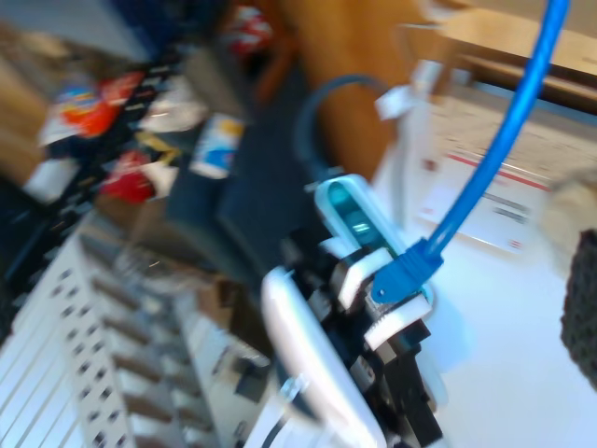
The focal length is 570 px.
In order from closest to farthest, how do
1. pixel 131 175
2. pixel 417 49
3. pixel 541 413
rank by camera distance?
pixel 541 413, pixel 417 49, pixel 131 175

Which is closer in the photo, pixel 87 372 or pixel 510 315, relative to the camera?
pixel 510 315

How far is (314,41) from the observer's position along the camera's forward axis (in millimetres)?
2278

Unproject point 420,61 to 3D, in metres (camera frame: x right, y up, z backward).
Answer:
(0.418, 0.585, -2.077)

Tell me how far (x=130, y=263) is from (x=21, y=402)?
109.8 centimetres

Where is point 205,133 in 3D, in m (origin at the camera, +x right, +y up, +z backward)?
(-0.374, 0.331, -2.136)

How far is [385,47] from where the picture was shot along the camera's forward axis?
209.8cm

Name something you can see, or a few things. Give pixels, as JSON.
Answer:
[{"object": "blue cable", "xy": [494, 159]}]

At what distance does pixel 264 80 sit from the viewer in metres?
2.19

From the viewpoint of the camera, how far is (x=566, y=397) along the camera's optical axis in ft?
4.70

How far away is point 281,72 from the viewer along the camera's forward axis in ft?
7.53

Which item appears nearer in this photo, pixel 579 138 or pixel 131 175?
pixel 579 138

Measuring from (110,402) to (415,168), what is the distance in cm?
259.8

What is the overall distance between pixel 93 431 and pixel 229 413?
2.900 feet

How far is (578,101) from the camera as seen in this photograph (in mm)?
1587

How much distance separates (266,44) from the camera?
7.003 ft

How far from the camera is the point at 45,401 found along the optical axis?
3647 mm

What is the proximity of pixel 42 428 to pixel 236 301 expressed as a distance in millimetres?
1436
